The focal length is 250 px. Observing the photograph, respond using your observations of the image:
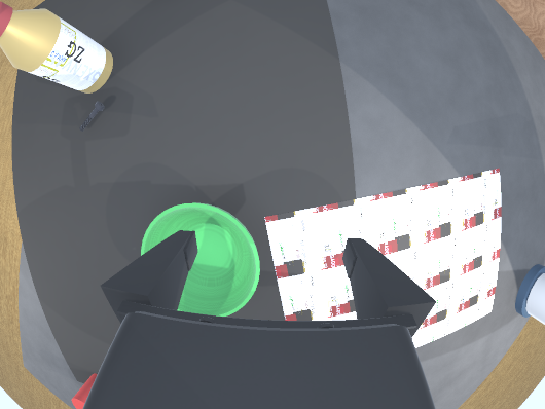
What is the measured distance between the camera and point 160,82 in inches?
8.47

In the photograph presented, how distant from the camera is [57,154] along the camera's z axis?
0.733 ft

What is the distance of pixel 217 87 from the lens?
0.217 metres

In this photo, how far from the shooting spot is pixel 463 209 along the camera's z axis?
0.232 meters

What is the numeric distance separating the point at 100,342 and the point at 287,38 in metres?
0.436

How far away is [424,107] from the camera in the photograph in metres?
0.219

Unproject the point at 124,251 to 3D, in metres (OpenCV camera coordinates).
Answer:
(-0.158, 0.051, 0.238)

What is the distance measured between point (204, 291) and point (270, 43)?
0.247 metres

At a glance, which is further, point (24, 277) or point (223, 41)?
point (24, 277)

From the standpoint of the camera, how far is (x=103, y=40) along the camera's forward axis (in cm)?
20.6

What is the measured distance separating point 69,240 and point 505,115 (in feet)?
1.884

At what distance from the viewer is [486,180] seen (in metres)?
0.228

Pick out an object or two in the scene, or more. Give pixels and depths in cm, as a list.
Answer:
- bolt (92, 115): 21.1 cm
- bowl (216, 258): 23.4 cm
- bottle (48, 47): 11.8 cm

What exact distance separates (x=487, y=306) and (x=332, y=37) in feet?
1.324

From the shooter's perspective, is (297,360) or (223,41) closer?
(297,360)

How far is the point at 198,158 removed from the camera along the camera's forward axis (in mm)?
226

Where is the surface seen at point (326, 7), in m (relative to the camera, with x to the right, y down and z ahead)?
(0.057, -0.205, 0.204)
